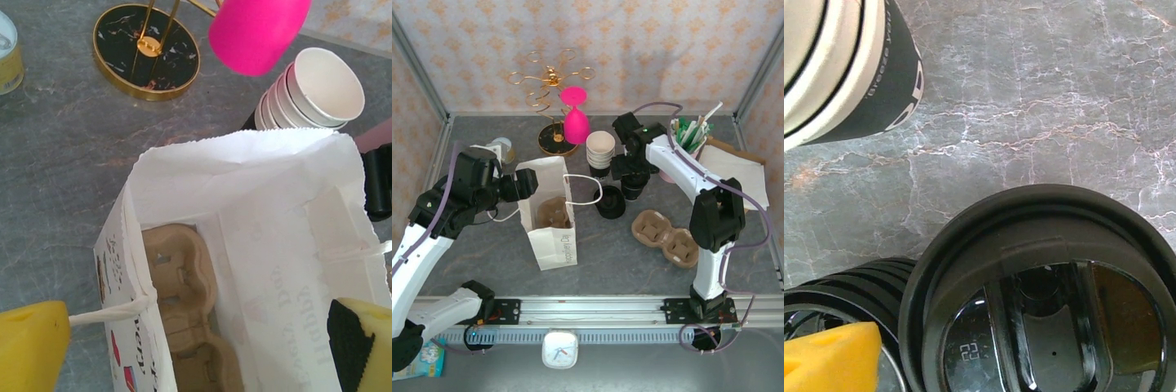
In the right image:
Required end-effector translation to the glossy black round plastic lid seen at (1046, 310) (millimetres)? Answer in JSON. Positive means right and up and forward. -> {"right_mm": 3, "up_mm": 10, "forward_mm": 0}
